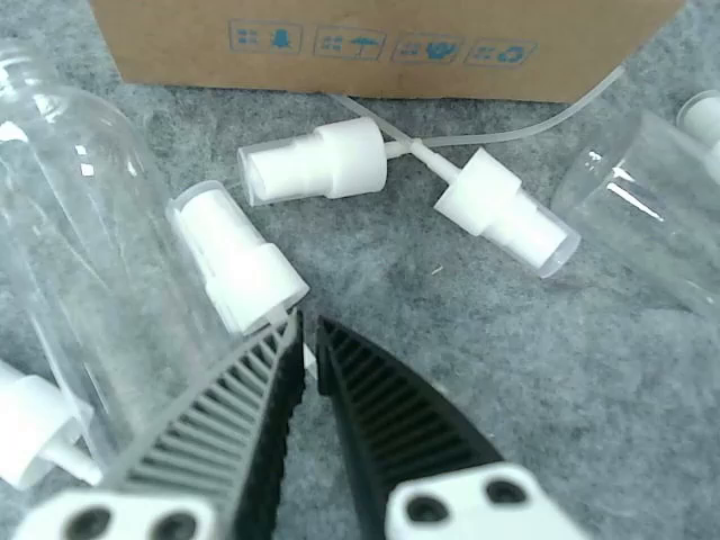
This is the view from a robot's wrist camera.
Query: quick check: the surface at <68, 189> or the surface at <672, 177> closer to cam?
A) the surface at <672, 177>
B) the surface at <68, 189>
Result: B) the surface at <68, 189>
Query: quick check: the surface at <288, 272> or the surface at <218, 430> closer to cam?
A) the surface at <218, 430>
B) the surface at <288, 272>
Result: A) the surface at <218, 430>
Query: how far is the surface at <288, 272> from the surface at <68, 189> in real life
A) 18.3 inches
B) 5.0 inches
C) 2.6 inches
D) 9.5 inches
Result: C) 2.6 inches
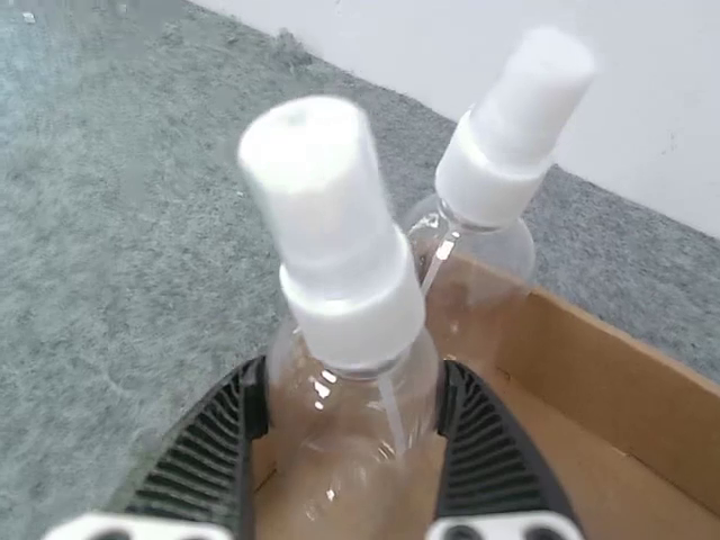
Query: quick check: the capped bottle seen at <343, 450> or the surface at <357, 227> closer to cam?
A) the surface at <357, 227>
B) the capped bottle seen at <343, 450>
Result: A) the surface at <357, 227>
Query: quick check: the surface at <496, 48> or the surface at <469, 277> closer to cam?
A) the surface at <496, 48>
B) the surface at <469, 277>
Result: B) the surface at <469, 277>
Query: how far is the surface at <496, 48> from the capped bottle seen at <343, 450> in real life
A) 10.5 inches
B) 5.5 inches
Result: A) 10.5 inches
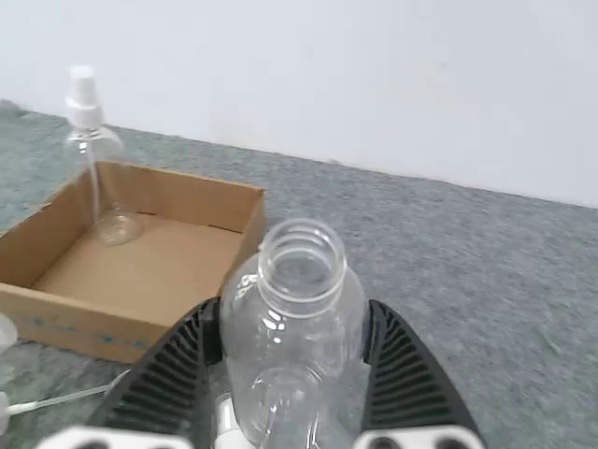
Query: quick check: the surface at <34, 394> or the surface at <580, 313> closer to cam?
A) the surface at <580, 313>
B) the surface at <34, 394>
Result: B) the surface at <34, 394>
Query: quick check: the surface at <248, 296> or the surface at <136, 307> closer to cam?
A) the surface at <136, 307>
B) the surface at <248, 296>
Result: B) the surface at <248, 296>
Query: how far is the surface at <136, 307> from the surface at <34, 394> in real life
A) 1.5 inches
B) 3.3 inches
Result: B) 3.3 inches
